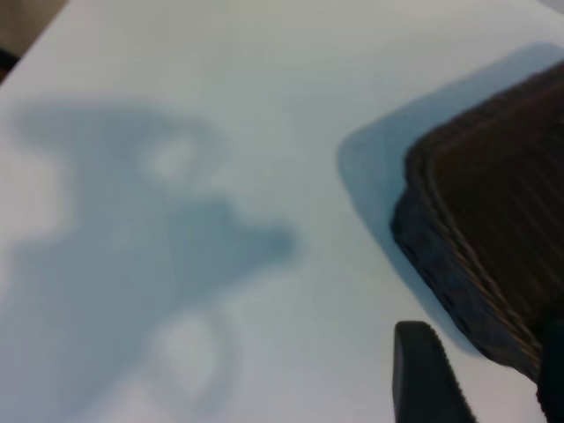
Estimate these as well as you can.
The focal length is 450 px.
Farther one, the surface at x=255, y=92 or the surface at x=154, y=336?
The surface at x=255, y=92
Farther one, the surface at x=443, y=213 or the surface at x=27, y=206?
The surface at x=27, y=206
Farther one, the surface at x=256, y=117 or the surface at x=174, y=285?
The surface at x=256, y=117
